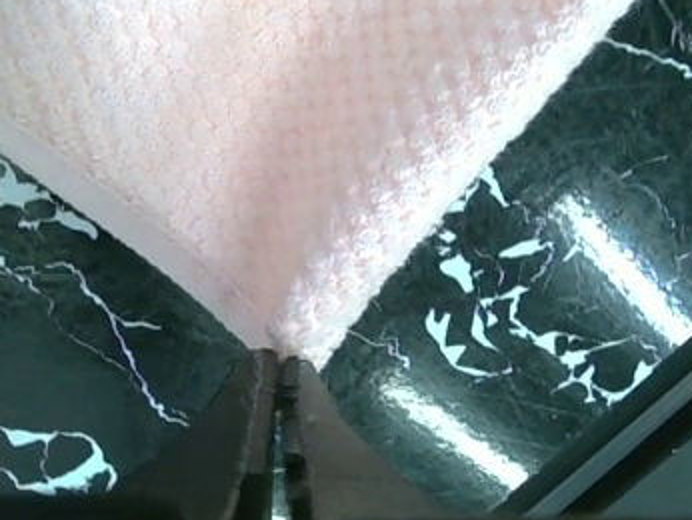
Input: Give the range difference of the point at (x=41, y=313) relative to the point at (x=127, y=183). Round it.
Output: Roughly 4 centimetres
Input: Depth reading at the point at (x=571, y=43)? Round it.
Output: Roughly 15 centimetres
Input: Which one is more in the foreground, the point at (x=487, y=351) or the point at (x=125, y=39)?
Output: The point at (x=125, y=39)
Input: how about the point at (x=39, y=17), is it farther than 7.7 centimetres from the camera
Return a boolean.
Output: True
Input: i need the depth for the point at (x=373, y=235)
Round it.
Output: Roughly 15 centimetres
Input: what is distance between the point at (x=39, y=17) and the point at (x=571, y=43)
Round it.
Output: Roughly 10 centimetres
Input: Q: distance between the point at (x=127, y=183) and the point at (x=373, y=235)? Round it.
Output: Roughly 5 centimetres
